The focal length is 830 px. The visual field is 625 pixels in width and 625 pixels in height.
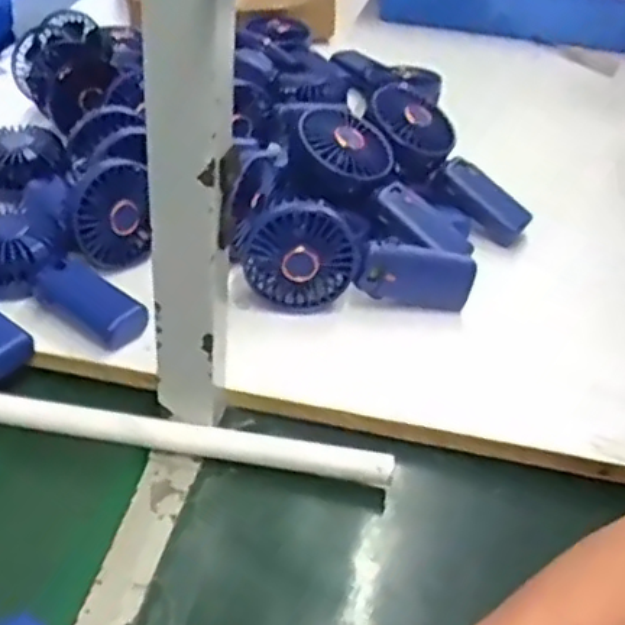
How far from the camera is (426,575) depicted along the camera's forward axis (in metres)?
0.507

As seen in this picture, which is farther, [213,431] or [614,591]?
[213,431]

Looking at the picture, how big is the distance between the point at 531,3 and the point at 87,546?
1.030m

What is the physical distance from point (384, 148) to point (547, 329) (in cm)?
21.6

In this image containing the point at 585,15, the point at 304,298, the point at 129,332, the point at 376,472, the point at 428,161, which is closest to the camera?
the point at 376,472

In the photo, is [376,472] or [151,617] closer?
[151,617]

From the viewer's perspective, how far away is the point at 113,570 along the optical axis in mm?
491

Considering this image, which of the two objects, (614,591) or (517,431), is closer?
(614,591)

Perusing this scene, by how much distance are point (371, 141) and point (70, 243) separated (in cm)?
27.8

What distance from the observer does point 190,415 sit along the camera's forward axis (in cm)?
56.0

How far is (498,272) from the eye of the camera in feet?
2.428

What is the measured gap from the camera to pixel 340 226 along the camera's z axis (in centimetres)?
63.7

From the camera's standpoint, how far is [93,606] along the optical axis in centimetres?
47.1

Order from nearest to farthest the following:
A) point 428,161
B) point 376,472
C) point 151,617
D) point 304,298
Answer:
1. point 151,617
2. point 376,472
3. point 304,298
4. point 428,161

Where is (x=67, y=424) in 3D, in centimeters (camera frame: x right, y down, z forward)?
(-16.8, 7.7, 55.6)

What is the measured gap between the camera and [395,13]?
4.035ft

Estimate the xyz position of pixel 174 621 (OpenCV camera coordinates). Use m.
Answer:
(-0.078, 0.175, 0.459)

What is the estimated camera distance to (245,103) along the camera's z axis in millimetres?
831

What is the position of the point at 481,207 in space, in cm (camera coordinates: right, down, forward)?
(15.1, -9.4, 77.4)

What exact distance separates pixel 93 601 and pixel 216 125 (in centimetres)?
28.0

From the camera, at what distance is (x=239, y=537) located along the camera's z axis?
0.499 meters

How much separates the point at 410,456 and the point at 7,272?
0.338 metres

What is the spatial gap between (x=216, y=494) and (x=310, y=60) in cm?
65.4
